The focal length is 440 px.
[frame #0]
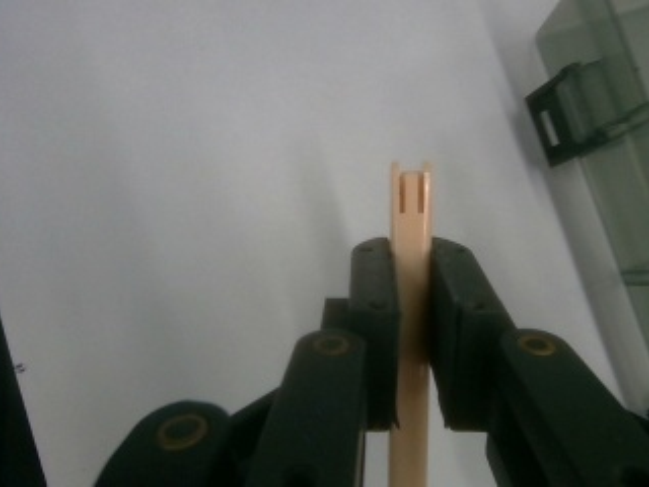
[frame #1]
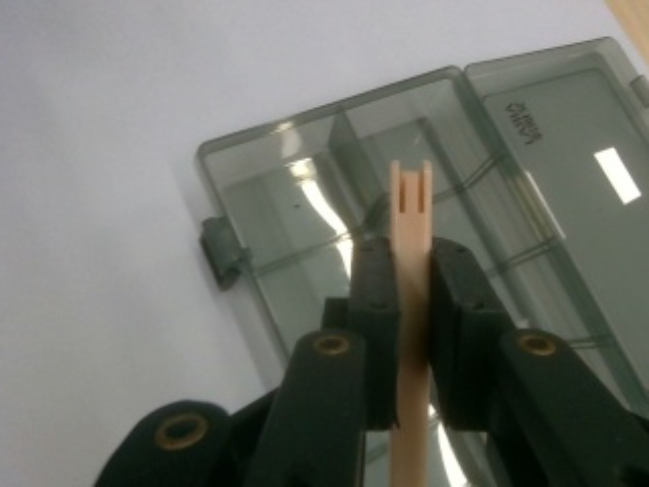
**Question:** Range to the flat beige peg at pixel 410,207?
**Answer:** 8.3cm

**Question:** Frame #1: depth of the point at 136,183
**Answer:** 21.6cm

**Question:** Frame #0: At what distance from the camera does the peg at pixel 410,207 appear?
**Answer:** 8.3cm

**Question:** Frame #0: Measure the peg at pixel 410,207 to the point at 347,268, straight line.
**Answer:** 7.4cm

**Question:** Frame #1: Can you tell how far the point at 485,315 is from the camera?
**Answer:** 6.9cm

